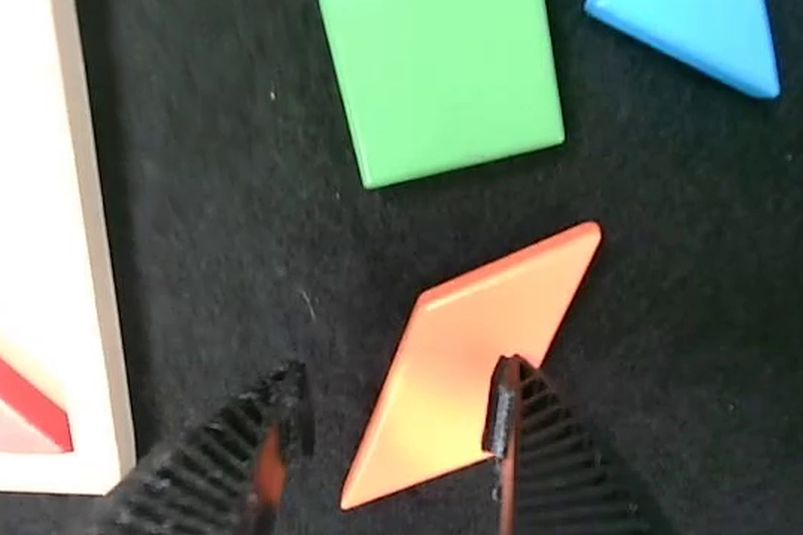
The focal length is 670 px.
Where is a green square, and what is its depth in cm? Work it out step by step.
Position in the image: (435, 26)
Endpoints: (339, 80), (548, 30)
Apparent size = √((548 − 339)² + (80 − 30)²) = 215 px
Physical size ≈ 3.5 cm
Distance from the camera = focal length × physical size ÷ apparent size = 670 × 3.5 ÷ 215 = 10.9 cm
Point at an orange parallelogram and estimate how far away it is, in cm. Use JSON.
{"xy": [502, 309], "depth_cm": 13.1}
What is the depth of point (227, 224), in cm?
13.2
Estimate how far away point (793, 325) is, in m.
0.130
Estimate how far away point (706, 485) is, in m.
0.142
